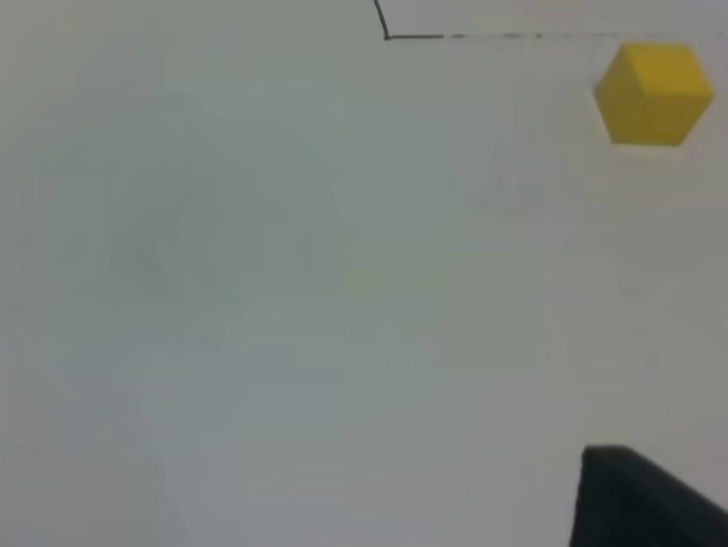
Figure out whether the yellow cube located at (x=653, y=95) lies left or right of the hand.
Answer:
Right.
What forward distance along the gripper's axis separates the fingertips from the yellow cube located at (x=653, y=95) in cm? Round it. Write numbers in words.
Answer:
Thirty-seven centimetres.
